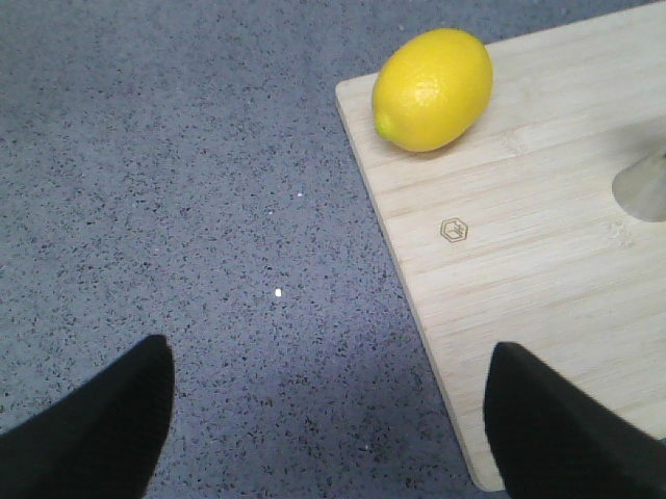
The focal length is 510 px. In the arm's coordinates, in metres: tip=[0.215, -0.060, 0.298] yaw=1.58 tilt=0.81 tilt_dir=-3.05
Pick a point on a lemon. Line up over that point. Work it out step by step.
Lemon: at (433, 87)
Spot straight below the gripper: (347, 434)
Offset right in the picture ≈ 0.050 m
Offset up in the picture ≈ 0.182 m
Picture right, in the arm's axes = (cos(yaw), sin(yaw)) = (cos(1.58), sin(1.58)) = (-0.009, 1.000)
Picture up, in the arm's axes = (-sin(yaw), cos(yaw)) = (-1.000, -0.009)
Move = offset right × picture right + offset up × picture up = 0.050 × (-0.009, 1.000) + 0.182 × (-1.000, -0.009) = (-0.182, 0.048) m
Goal = tip + move = (0.215, -0.060) + (-0.182, 0.048) = (0.033, -0.012) m
Distance to move = √((-0.182)² + 0.048²) = 0.188 m
Lined up already (within 0.02 m)? 0.188 ≥ 0.02, so no
